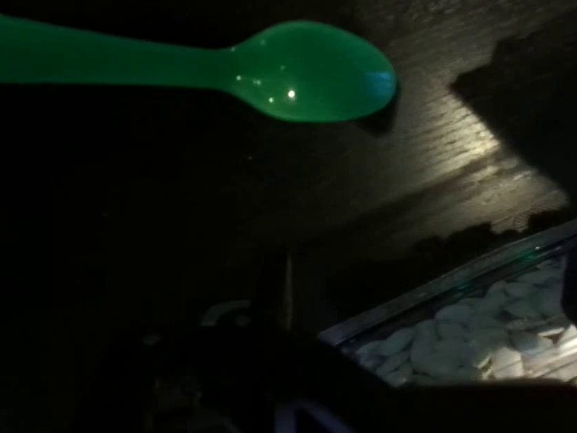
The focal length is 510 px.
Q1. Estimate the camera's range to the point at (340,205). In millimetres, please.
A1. 206 millimetres

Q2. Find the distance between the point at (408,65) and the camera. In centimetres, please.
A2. 18 centimetres

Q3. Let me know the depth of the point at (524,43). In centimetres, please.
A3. 18 centimetres

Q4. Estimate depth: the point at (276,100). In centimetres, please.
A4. 16 centimetres

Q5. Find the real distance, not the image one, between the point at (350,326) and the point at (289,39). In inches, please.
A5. 5 inches

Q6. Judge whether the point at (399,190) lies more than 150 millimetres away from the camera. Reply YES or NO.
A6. YES

